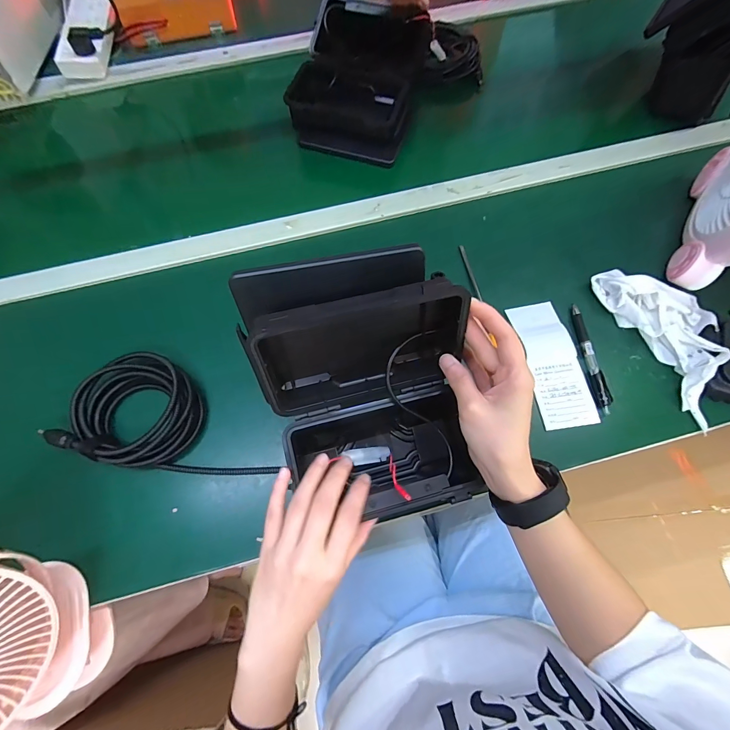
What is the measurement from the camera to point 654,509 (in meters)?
0.756

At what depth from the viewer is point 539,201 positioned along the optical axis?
494 millimetres

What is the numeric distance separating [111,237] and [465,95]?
853 millimetres

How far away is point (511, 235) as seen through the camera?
51.6cm

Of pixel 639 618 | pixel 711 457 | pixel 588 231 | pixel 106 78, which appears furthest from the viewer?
pixel 711 457

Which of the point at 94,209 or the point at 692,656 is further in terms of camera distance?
the point at 94,209

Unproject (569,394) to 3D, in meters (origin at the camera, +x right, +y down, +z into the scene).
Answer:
(0.246, 0.036, 0.429)

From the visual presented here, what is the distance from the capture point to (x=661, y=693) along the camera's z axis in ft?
0.837

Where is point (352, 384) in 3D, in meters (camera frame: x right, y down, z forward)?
(-0.012, 0.019, 0.338)

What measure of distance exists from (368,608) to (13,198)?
3.322 ft

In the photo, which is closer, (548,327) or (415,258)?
(415,258)

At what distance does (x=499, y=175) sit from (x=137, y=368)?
0.579 metres

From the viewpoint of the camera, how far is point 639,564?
2.531 feet

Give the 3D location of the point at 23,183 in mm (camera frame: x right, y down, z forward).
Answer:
(-682, -362, 732)

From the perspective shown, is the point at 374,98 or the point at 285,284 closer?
the point at 285,284

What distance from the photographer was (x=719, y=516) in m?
0.760

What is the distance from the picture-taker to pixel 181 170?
947mm

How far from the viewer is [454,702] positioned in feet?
1.043

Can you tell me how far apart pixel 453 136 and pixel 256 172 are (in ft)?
2.189

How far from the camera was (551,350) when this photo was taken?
45.3cm

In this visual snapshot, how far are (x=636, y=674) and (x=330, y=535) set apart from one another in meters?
0.262

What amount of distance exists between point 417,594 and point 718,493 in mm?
767

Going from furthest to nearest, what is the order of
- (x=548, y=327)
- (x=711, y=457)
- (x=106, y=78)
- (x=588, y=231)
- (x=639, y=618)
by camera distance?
(x=711, y=457), (x=106, y=78), (x=588, y=231), (x=548, y=327), (x=639, y=618)
